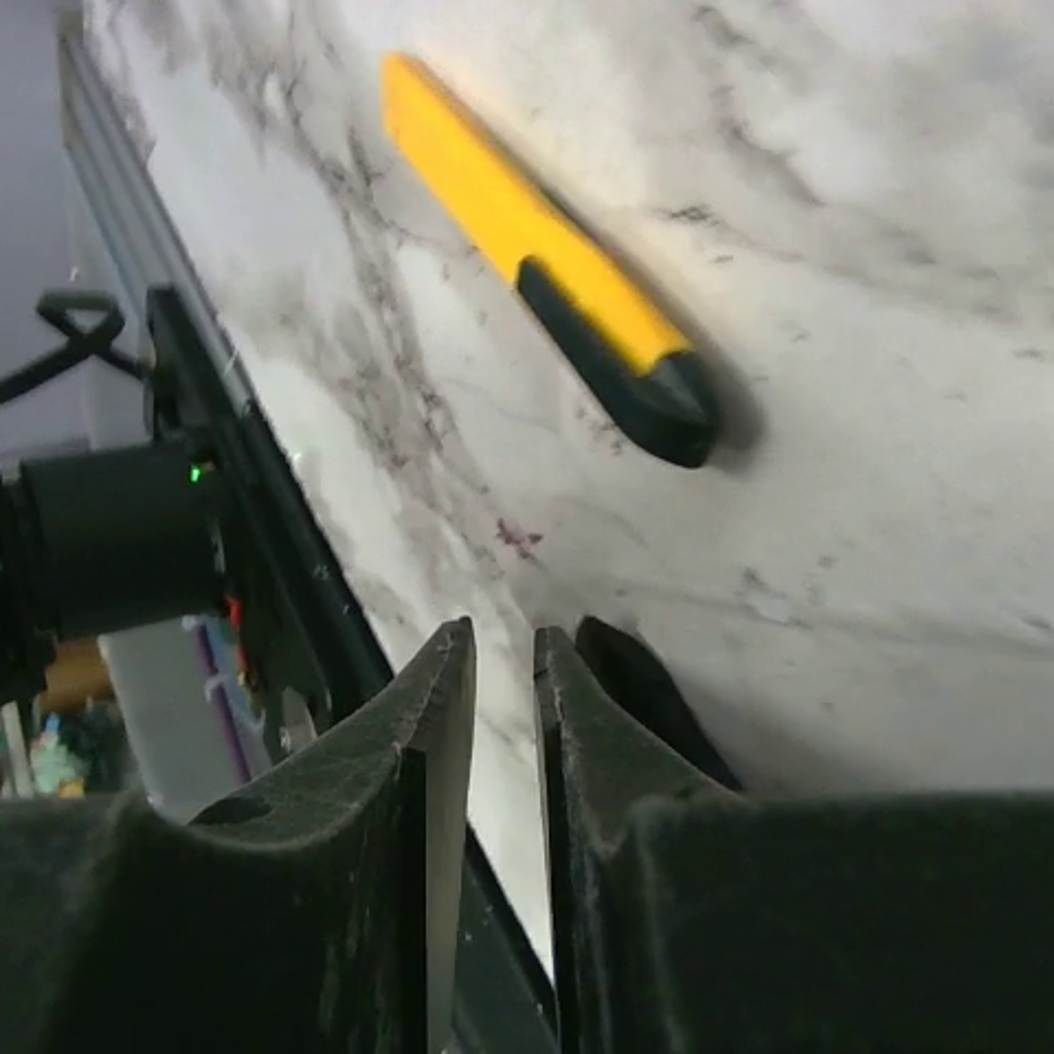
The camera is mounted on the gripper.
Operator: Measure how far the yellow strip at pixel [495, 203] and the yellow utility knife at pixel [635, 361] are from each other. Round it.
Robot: Estimated: 0.04 m.
